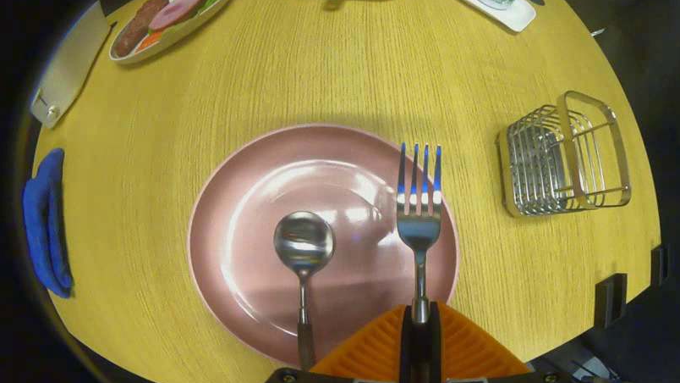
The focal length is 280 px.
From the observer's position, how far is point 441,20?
0.28 m

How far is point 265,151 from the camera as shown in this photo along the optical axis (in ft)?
0.66

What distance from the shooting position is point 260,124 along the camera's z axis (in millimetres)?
231

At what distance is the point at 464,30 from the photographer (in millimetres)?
274

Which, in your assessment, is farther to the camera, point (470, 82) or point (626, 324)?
point (626, 324)

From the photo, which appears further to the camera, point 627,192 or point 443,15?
point 443,15

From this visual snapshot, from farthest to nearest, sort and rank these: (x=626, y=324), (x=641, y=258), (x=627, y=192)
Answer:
1. (x=626, y=324)
2. (x=641, y=258)
3. (x=627, y=192)

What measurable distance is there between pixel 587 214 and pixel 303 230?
31.3 centimetres

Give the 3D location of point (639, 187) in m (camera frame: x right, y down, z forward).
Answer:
(0.459, -0.013, 0.242)

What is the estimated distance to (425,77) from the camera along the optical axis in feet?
0.83

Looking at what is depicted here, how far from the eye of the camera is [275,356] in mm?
174

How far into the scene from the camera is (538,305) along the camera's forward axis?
0.21 metres

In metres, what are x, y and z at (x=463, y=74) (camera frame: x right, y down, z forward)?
(0.124, -0.150, 0.257)

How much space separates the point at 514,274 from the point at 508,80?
0.842ft

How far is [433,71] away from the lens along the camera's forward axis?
254mm

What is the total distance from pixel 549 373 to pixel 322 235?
0.561 ft

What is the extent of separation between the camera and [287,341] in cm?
18.8

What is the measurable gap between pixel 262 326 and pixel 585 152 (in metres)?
0.42

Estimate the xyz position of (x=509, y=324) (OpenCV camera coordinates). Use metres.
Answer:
(0.153, 0.150, 0.202)

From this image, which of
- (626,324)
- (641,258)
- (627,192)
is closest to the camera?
(627,192)

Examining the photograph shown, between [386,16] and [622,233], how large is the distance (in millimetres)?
457

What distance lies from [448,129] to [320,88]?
0.13m
